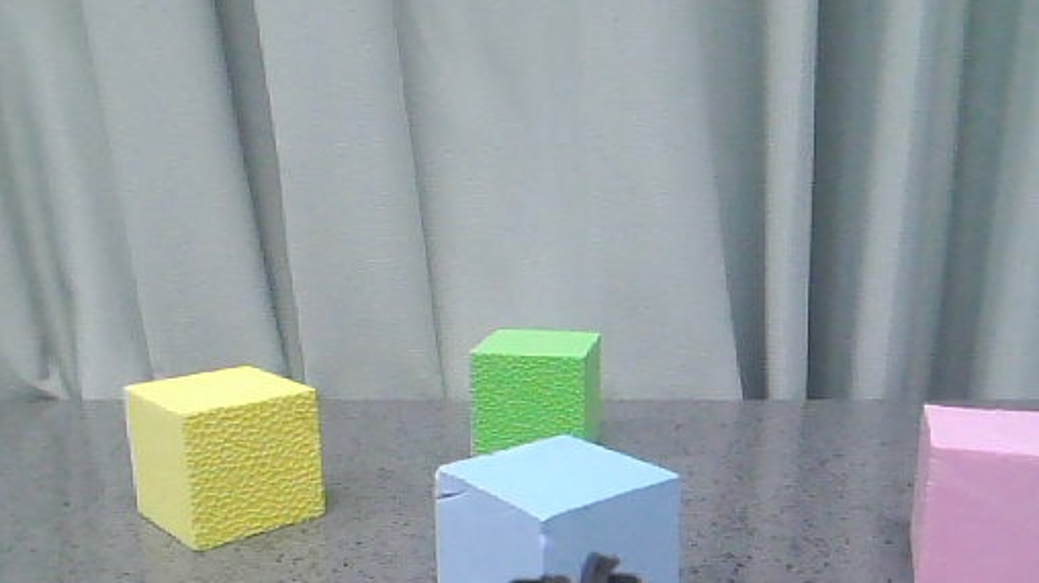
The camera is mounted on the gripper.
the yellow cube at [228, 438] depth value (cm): 41.8
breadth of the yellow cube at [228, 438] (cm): 8.2
